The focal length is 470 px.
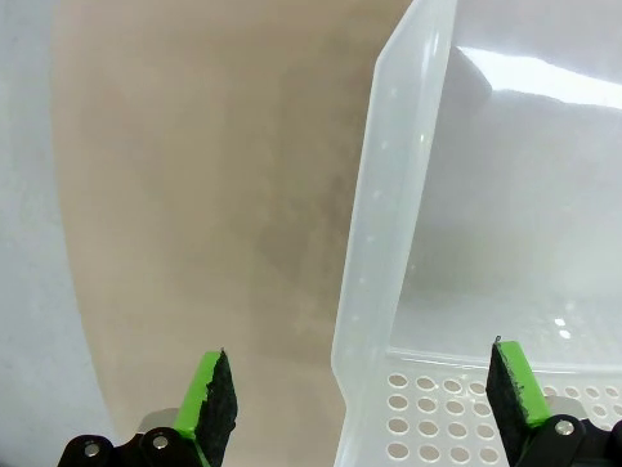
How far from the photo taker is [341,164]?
165mm

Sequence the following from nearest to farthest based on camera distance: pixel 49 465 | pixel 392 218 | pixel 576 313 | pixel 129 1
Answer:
pixel 392 218 < pixel 129 1 < pixel 576 313 < pixel 49 465

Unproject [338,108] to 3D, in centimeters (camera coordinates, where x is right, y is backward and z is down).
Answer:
(0.9, -15.6, -4.3)

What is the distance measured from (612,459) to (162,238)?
0.577 ft

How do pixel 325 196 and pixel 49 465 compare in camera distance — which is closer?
pixel 325 196

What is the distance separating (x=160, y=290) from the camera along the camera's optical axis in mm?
202

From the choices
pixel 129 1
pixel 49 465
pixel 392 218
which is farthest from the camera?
pixel 49 465

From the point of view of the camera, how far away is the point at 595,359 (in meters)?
0.189

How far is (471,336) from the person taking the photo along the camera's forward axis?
0.191 m

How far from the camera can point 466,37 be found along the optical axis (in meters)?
0.139

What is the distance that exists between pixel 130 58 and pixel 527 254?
170 millimetres

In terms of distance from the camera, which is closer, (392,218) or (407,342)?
(392,218)

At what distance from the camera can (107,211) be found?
188 millimetres

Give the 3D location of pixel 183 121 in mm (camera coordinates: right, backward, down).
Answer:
(-48, -166, -41)

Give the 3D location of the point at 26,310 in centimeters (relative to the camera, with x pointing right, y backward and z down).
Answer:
(-100.3, -141.7, 27.5)

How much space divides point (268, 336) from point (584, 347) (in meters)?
0.146

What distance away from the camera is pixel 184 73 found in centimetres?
15.8

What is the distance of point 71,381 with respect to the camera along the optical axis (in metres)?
1.549

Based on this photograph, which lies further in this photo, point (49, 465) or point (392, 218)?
point (49, 465)

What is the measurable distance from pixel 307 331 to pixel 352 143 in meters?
0.085

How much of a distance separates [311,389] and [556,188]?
142 mm

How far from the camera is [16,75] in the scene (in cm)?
98.0

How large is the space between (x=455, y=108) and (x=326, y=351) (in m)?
0.117
